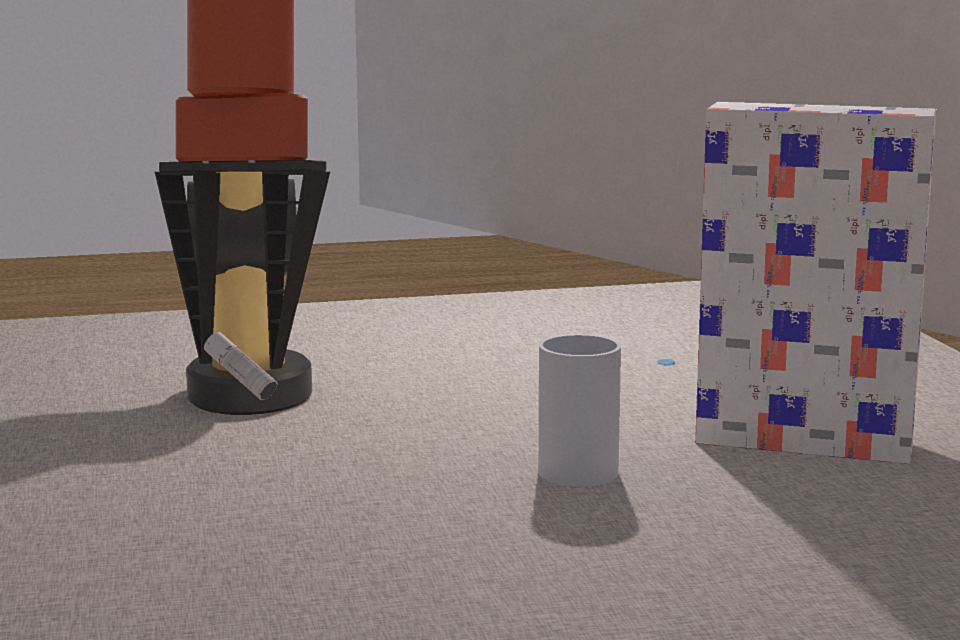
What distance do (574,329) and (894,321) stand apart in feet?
1.682

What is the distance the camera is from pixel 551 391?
124.9cm

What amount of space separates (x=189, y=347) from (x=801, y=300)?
27.18 inches

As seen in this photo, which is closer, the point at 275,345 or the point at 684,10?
the point at 275,345

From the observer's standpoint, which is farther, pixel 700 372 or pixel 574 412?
pixel 700 372

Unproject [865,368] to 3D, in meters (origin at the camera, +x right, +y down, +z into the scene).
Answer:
(0.322, 0.041, 1.298)

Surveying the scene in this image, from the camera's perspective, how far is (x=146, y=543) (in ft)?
3.765

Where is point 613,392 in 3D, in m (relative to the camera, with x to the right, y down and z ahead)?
(0.108, 0.058, 1.252)

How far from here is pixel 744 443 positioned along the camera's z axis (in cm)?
134.6

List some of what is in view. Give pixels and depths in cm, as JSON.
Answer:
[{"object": "box", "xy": [813, 277], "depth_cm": 129.3}, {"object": "mug", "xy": [579, 409], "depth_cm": 124.2}]

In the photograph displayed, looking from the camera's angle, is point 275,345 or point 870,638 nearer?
point 275,345

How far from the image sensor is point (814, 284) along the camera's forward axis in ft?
4.245

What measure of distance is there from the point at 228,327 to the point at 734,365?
1.535 ft

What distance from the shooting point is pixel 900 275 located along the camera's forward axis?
1271 mm

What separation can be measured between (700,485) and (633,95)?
4.189 m

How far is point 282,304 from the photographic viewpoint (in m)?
0.899

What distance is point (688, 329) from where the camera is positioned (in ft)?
5.690

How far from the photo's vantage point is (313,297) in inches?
197.70
